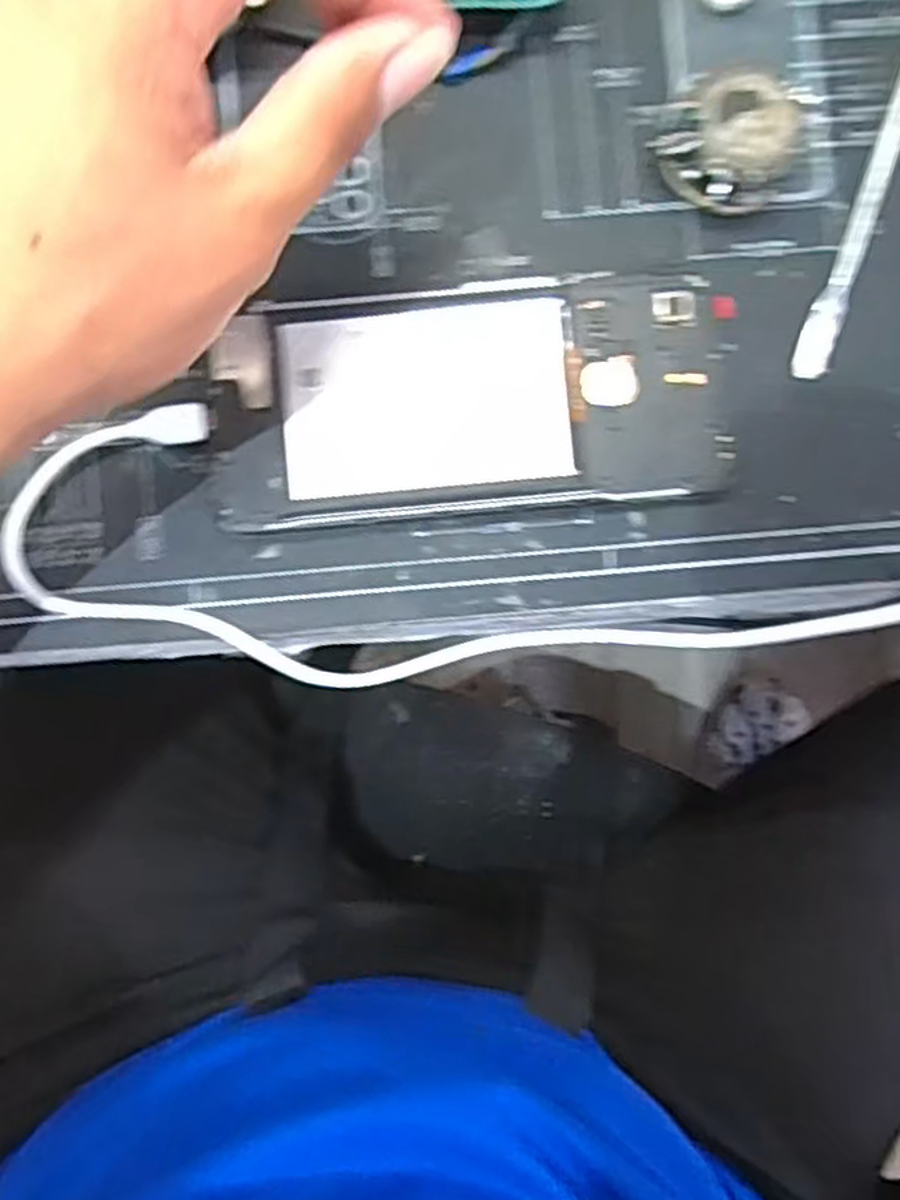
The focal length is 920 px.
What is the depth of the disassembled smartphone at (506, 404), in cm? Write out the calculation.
Opposite edges: (216, 483), (733, 440)
Actual span across the line of sight ≈ 16.1 cm
Span in the image = √((733 − 216)² + (483 − 440)²) = 519 px
Depth = focal length × actual span / span in the image = 920 × 16.1 / 519 = 28.5 cm
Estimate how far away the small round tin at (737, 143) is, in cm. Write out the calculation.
Opposite edges: (772, 75), (690, 206)
Actual span across the line of sight ≈ 4.8 cm
Span in the image = √((772 − 690)² + (206 − 75)²) = 155 px
Depth = focal length × actual span / span in the image = 920 × 4.8 / 155 = 28.5 cm
